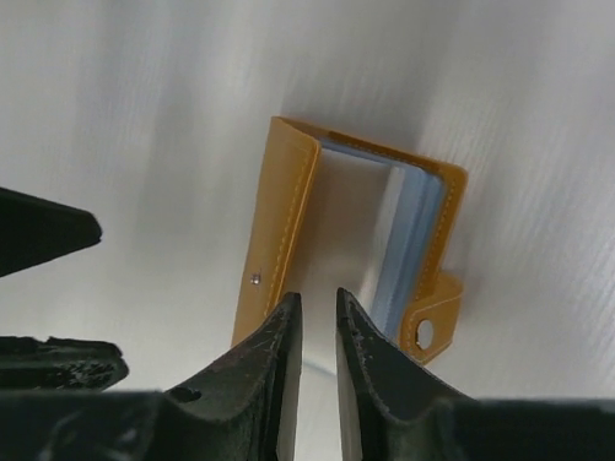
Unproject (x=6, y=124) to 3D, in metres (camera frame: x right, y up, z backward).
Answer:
(-0.175, 0.062, -0.288)

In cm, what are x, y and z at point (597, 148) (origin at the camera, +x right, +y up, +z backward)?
(9.7, 2.7, -15.5)

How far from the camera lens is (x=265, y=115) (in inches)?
8.24

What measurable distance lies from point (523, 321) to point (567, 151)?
6.4 centimetres

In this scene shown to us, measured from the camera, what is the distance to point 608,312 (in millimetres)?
162

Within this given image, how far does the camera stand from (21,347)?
0.439ft

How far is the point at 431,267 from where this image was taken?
180mm

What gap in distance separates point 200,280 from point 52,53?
0.145 metres

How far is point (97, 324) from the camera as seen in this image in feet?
0.935

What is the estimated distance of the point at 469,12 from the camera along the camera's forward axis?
16.5 cm

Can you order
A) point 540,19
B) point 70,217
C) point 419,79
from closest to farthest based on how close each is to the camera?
point 540,19 < point 419,79 < point 70,217

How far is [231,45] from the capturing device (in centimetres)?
21.1

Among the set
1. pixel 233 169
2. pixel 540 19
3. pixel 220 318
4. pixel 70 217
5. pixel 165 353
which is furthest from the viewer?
pixel 165 353

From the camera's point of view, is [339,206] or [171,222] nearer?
[339,206]

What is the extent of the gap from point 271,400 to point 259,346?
2.3 cm

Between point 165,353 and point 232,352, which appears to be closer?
point 232,352

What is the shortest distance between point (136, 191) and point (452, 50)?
167mm

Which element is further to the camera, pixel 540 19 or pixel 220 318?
pixel 220 318

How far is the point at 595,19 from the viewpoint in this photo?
0.149 m

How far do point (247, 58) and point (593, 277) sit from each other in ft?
0.530

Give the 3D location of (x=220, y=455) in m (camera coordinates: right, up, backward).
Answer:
(-0.008, -0.022, -0.046)

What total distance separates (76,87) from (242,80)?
10.4cm

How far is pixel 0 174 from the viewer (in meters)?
0.299
